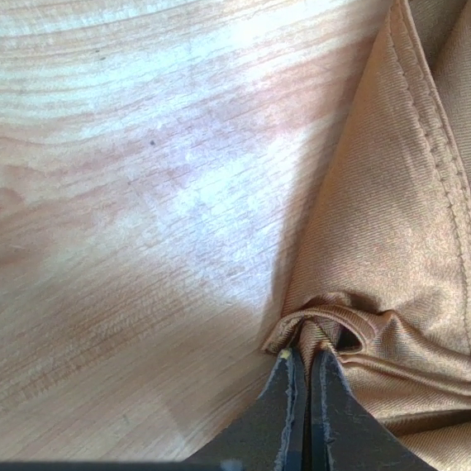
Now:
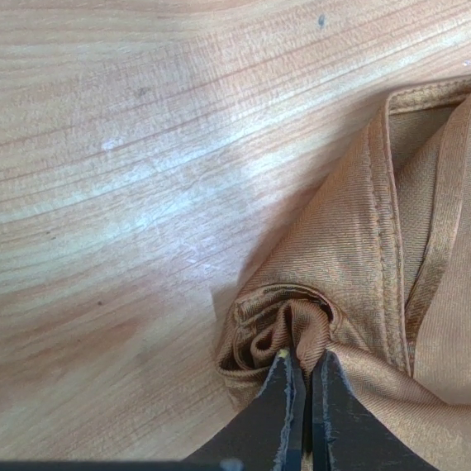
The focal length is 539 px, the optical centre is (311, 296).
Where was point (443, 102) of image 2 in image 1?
out of view
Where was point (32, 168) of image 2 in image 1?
out of view
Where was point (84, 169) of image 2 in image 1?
out of view
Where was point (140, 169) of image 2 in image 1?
out of view
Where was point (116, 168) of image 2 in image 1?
out of view
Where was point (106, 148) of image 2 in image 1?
out of view
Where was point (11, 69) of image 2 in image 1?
out of view
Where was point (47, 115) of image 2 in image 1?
out of view
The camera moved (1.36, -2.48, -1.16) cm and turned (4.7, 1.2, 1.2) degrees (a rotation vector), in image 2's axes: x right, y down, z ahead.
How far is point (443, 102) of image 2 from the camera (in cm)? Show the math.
In image 1: out of view, so can't triangulate
Depth ≈ 17.4 cm
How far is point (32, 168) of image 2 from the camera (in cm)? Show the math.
In image 1: out of view, so can't triangulate
Depth ≈ 11.6 cm
